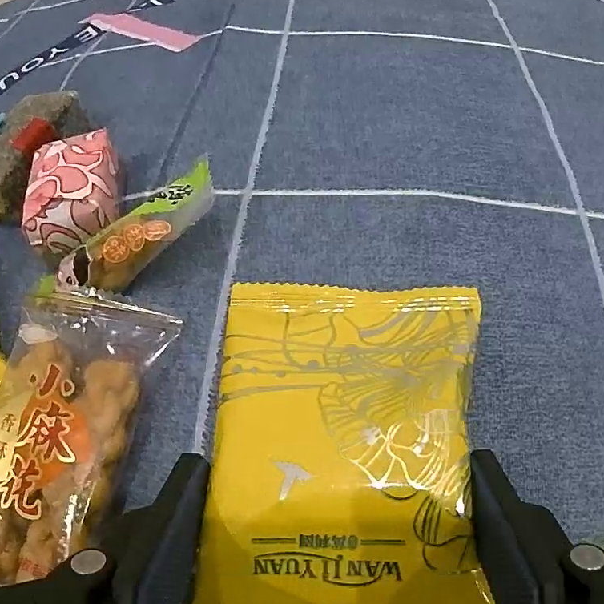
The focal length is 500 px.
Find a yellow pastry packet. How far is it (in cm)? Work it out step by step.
Location: (344, 457)
Edges: (212, 462), (468, 467)
Apparent size = sqrt((468 - 212)**2 + (467 - 462)**2) = 256 px
Actual size ~ 5.9 cm
Distance from the camera = focal length * actual size / apparent size = 500 * 5.9 / 256 = 11.5 cm
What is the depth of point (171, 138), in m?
0.189
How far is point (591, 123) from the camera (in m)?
0.195
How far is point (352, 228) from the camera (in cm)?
16.3
